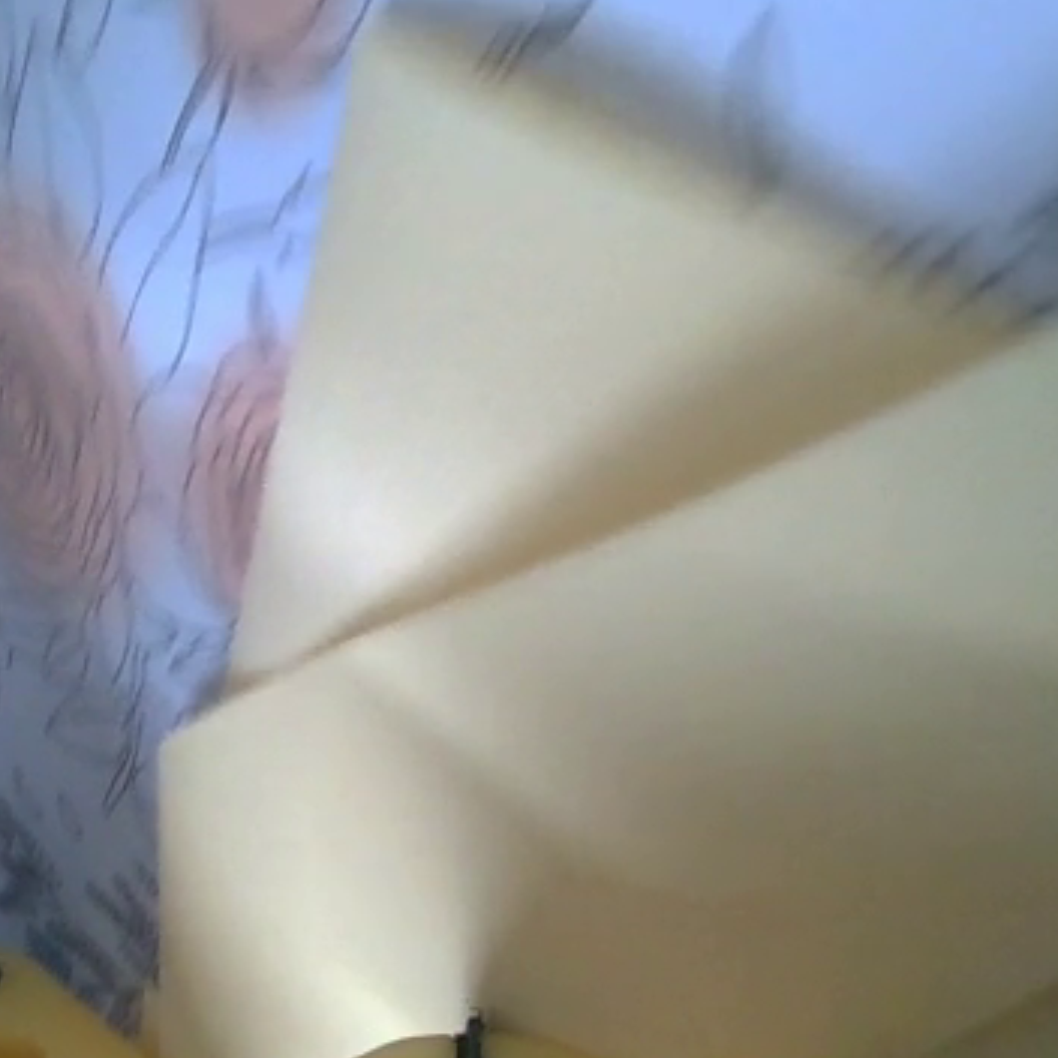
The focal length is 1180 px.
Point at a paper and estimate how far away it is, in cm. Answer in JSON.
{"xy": [563, 329], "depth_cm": 7.0}
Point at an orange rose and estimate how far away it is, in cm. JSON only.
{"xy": [31, 362], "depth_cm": 11.4}
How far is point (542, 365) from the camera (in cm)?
7.2
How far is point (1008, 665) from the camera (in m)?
0.057
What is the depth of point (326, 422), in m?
0.086
